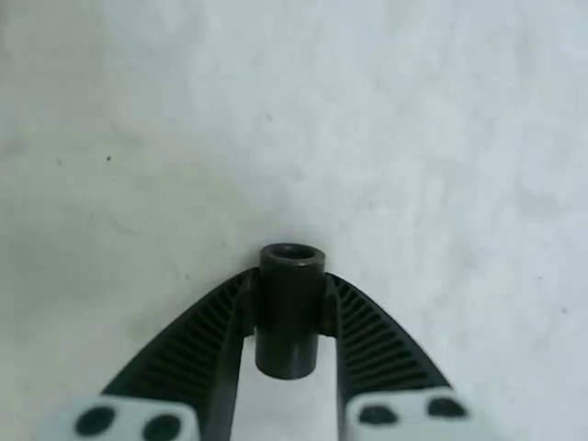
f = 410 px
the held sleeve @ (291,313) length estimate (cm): 4
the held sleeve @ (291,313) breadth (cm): 2
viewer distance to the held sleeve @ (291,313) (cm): 11
